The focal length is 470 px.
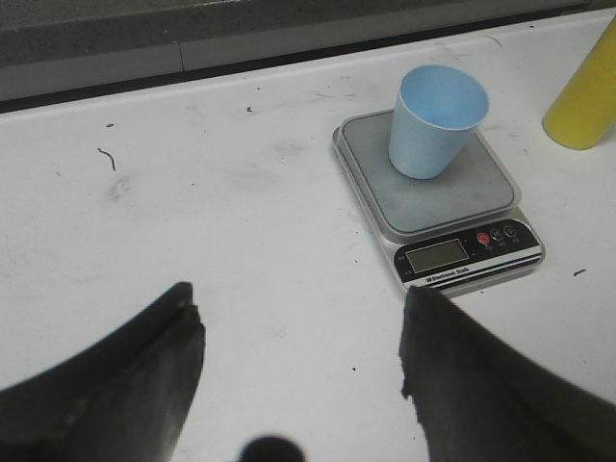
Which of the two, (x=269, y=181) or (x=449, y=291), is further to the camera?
(x=269, y=181)

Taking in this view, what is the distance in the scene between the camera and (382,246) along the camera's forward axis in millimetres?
425

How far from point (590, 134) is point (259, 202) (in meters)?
0.366

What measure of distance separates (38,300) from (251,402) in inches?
7.65

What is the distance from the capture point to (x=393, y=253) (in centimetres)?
41.9

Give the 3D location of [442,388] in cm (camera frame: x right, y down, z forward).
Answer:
(2.7, 3.6, 9.7)

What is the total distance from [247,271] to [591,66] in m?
0.391

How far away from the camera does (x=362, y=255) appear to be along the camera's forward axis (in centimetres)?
43.8

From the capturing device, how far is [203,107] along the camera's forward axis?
52.4 cm

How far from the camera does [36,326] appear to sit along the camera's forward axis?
0.378 meters

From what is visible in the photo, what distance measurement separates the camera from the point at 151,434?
0.294 ft

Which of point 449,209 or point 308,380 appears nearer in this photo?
point 308,380

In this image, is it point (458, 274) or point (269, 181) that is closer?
point (458, 274)

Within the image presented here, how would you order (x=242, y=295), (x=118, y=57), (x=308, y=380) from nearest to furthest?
1. (x=308, y=380)
2. (x=242, y=295)
3. (x=118, y=57)

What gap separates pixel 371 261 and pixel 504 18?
44.2cm

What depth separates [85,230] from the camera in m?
0.428

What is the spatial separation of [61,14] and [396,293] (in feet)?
1.307

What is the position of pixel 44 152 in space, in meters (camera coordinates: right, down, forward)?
(-0.261, -0.056, 0.471)

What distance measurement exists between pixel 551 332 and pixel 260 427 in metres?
0.261

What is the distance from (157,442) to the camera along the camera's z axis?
9.3 centimetres

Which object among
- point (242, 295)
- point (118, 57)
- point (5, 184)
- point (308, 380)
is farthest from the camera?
point (118, 57)

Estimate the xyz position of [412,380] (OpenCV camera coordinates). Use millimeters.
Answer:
(25, 41, 112)

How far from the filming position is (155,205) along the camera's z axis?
44.9 cm
